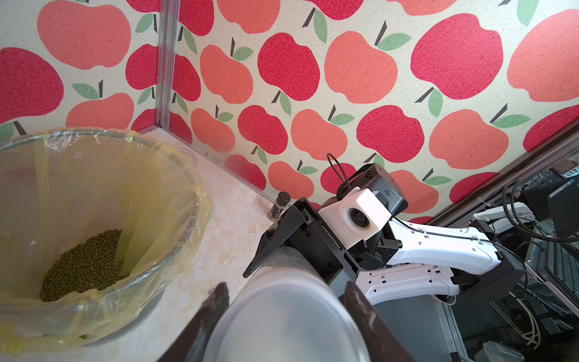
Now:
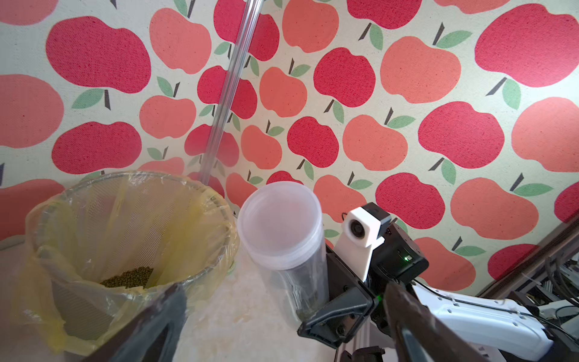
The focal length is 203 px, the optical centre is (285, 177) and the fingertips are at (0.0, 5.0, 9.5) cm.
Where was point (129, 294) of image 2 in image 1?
[79, 305]
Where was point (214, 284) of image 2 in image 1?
[188, 257]
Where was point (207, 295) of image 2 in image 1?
[182, 268]
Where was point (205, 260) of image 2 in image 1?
[173, 234]
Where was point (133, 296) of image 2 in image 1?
[85, 306]
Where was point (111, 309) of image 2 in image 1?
[58, 328]
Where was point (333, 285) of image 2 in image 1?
[316, 263]
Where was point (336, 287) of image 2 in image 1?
[319, 266]
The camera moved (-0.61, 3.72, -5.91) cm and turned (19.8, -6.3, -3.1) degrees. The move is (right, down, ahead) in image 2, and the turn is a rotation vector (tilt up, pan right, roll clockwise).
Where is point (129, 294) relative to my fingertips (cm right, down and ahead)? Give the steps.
In image 1: (79, 305)
Lens distortion: small
Without the rotation = (79, 305) rotated by (-19.8, 6.3, 3.1) degrees = (55, 394)
Parallax in y = 394 - 294 = 100 px
Pixels from centre = 394 - 177 = 217 px
Depth = (focal length · move down - pixels from centre · move ahead) / parallax = (203 · 3.72 - 217 · (-5.91)) / 100 = (755.16 - (-1282.47)) / 100 = 2037.63 / 100 = 20.4 cm
Right of the camera ≈ -15.7 cm
Down from the camera ≈ 11.1 cm
From the fingertips = (right, down, depth) - fingertips = (-15.7, 11.1, 20.4) - (0.0, 5.0, 9.5) = (-15.7, 6.1, 10.9) cm
Between the fingers? no
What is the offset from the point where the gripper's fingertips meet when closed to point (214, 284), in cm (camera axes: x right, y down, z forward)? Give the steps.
In image 1: (188, 257)
Lens distortion: small
Without the rotation = (188, 257) rotated by (-19.8, 6.3, 3.1) degrees = (189, 341)
Parallax in y = 341 - 284 = 57 px
Pixels from centre = 341 - 177 = 164 px
Depth = (focal length · move down - pixels from centre · move ahead) / parallax = (203 · 3.72 - 164 · (-5.91)) / 57 = (755.16 - (-969.24)) / 57 = 1724.4 / 57 = 30.3 cm
Right of the camera ≈ -10.7 cm
Down from the camera ≈ 14.9 cm
From the fingertips = (right, down, depth) - fingertips = (-10.7, 14.9, 30.3) - (0.0, 5.0, 9.5) = (-10.7, 9.9, 20.8) cm
Between the fingers? no
